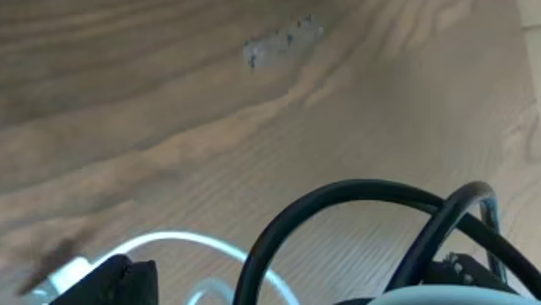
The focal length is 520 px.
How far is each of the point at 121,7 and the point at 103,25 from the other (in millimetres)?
14

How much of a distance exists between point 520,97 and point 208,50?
1.765 ft

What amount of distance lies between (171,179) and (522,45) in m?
0.611

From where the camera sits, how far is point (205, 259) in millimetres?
280

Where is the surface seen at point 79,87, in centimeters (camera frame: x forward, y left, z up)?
(23.1, 8.4, 2.9)

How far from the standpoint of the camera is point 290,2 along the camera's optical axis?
0.338 meters

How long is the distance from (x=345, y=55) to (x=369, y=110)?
0.049 metres

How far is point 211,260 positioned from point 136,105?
0.091 meters

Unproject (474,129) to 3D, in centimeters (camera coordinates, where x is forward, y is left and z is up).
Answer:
(55.4, -21.9, 2.4)

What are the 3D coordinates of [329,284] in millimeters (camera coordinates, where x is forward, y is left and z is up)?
(356, -39, -87)

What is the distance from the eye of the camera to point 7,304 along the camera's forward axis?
0.685 ft

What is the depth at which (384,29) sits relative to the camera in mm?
426

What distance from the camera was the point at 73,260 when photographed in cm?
22.8

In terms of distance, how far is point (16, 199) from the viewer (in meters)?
0.211

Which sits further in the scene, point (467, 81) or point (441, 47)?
point (467, 81)

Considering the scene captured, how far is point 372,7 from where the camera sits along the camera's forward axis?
415 mm

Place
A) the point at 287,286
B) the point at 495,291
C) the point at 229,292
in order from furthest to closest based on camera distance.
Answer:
the point at 287,286 → the point at 229,292 → the point at 495,291

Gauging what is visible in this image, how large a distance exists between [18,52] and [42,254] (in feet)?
0.268

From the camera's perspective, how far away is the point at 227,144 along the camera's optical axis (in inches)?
11.55

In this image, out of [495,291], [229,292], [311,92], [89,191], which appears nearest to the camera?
[495,291]

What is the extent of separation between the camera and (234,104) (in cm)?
29.9

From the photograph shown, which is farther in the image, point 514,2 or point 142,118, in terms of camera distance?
point 514,2

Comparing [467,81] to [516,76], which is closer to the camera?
[467,81]
